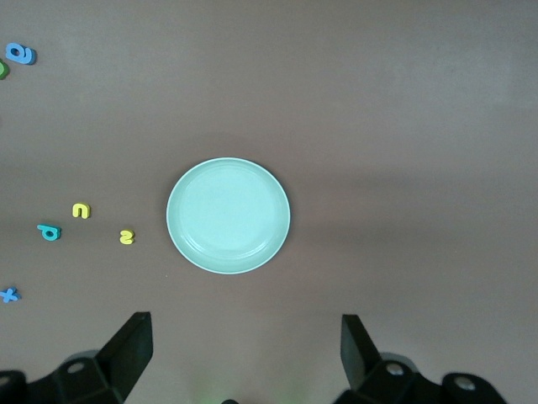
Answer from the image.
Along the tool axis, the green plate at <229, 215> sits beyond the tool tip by 0.384 meters.
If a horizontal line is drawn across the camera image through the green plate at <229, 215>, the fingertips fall below it.
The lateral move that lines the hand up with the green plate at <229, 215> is 0.056 meters left.
